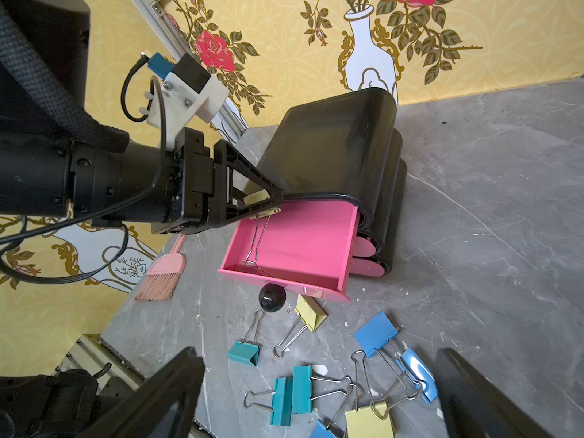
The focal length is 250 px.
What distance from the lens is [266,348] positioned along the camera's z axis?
396 millimetres

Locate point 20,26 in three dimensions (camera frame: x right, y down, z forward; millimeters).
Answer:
(-118, -79, 120)

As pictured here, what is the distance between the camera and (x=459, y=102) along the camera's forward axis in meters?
0.513

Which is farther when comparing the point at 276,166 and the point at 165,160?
the point at 276,166

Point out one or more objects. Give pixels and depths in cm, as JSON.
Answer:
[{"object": "pink brush", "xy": [162, 276], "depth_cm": 61.8}]

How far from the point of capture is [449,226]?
1.214ft

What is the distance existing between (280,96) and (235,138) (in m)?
0.275

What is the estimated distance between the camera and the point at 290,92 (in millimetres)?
750

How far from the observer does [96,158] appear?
6.82 inches

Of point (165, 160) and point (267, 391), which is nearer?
point (165, 160)

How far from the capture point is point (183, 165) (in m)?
0.191

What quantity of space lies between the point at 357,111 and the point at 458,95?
0.388 meters

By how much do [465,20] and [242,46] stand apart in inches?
21.41

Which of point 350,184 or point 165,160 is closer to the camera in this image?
point 165,160

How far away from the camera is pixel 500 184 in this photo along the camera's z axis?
1.209 ft

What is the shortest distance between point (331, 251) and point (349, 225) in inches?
1.36

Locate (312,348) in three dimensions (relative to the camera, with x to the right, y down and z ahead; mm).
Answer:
(33, 180, 363)

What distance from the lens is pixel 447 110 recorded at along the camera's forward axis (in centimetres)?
51.6
